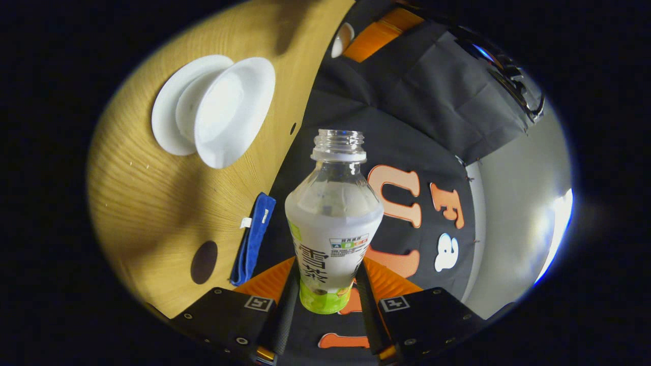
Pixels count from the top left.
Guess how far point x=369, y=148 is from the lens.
70.6 cm
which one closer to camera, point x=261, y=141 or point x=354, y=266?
point x=354, y=266
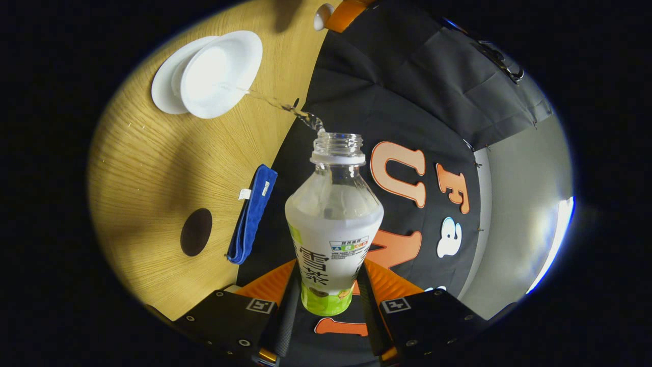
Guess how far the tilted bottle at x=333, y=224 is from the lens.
6.7 cm
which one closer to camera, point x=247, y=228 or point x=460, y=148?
point x=247, y=228
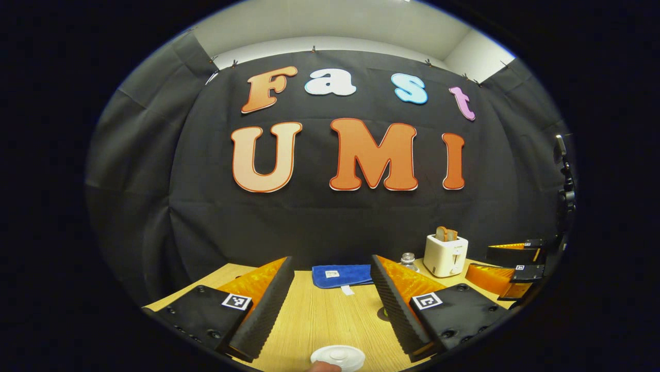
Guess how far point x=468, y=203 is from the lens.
57.3 cm
